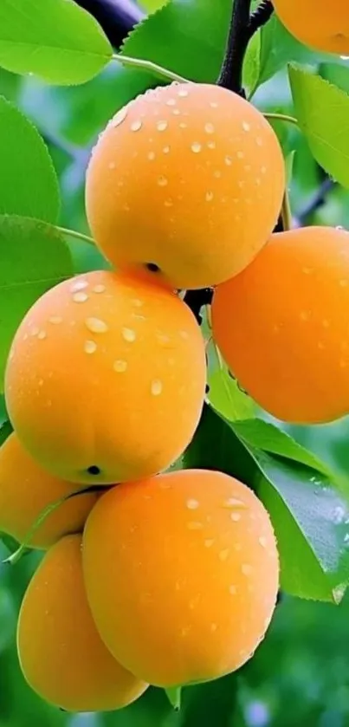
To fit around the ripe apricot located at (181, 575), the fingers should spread 4.4cm.
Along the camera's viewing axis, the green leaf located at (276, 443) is 42.7cm out.
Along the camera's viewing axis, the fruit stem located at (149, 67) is 39.9cm out.
